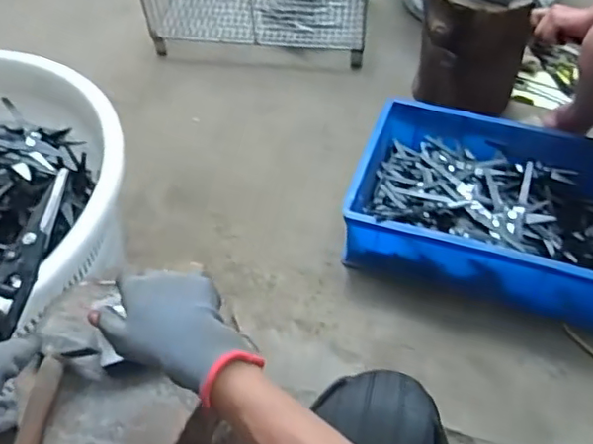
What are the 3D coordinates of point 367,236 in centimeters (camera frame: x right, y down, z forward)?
(12.5, 2.5, 98.6)

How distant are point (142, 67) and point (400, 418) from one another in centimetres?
133.8

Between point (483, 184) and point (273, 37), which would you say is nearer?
point (483, 184)

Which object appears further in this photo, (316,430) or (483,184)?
(483,184)

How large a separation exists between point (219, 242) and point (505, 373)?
0.584 m

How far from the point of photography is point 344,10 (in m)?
1.441

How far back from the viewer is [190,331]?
42.3cm

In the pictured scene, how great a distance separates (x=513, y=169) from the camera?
3.595ft

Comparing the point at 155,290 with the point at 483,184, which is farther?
the point at 483,184

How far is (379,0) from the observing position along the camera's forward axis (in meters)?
1.658

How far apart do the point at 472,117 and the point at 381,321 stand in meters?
0.469

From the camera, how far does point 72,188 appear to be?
3.401 feet

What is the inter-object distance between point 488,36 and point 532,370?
26.41 inches

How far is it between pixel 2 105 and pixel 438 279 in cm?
84.6

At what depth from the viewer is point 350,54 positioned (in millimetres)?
1463

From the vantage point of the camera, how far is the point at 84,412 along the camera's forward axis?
615 mm

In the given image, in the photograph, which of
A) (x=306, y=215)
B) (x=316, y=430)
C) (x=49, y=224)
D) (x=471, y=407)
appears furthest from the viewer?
(x=306, y=215)

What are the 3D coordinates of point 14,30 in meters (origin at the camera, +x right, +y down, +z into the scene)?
(-1.058, -0.724, 2.186)

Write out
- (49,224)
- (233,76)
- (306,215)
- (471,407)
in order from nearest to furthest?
1. (471,407)
2. (49,224)
3. (306,215)
4. (233,76)

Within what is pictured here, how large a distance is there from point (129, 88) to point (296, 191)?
61.2cm

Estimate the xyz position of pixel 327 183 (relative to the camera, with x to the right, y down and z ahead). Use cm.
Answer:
(6.6, -8.1, 116.6)

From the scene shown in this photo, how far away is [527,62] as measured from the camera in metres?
1.435

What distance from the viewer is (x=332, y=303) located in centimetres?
102.9
